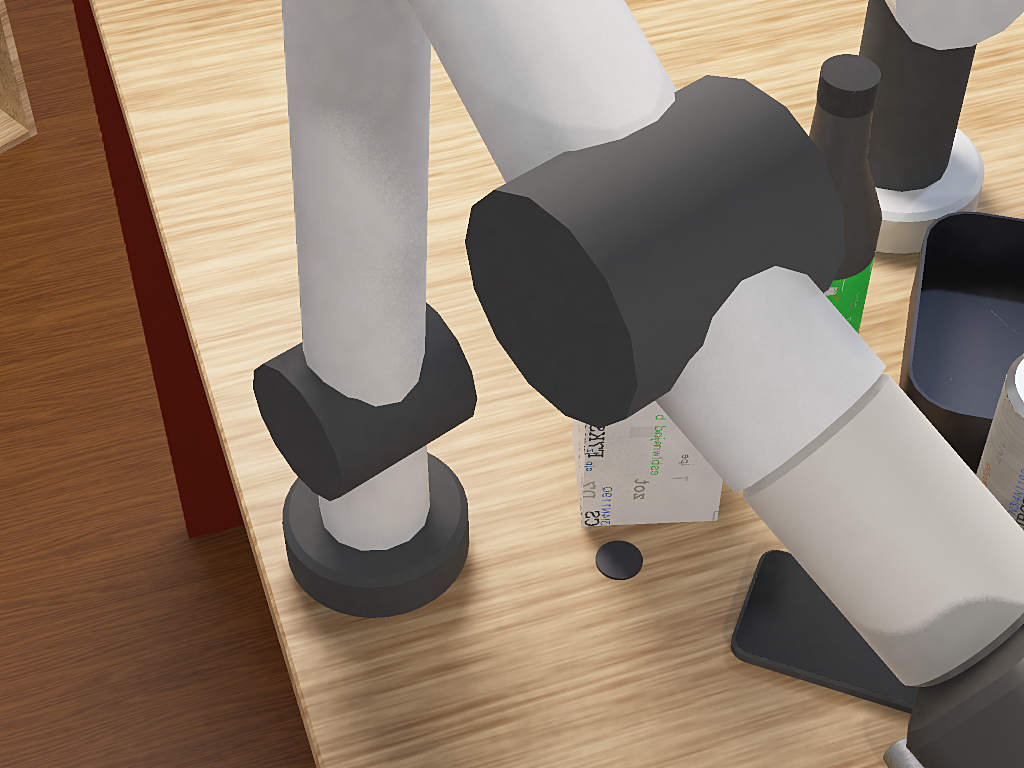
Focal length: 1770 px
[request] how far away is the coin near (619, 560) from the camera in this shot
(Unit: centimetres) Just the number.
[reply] 96.6
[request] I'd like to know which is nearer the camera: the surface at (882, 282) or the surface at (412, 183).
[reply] surface at (412, 183)
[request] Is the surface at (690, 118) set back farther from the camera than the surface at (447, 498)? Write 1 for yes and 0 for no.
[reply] 0
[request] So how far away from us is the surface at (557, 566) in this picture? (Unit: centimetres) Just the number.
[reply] 96.6
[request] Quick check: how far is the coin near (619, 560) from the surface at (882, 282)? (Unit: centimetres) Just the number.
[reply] 28.1
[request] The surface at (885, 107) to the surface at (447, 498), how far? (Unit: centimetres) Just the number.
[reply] 37.2
